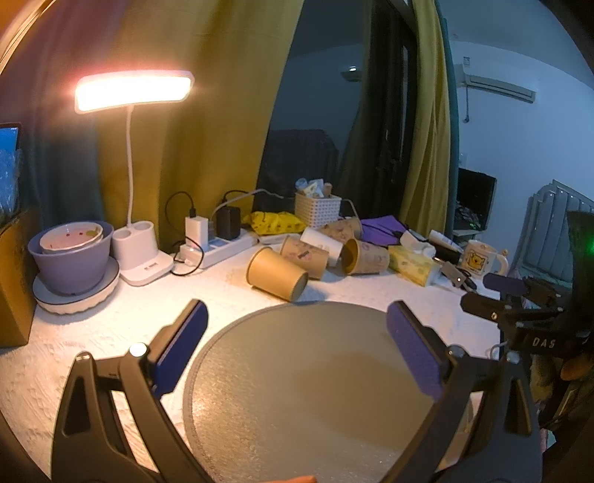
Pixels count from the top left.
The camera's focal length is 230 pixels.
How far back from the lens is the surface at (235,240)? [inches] ~18.9 in.
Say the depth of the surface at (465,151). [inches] ~59.8 in.
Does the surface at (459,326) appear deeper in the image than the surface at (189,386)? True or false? True.
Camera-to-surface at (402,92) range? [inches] ~37.6 in.
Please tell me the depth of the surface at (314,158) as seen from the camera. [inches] ~35.1 in.
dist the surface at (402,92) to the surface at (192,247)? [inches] ~49.7 in.
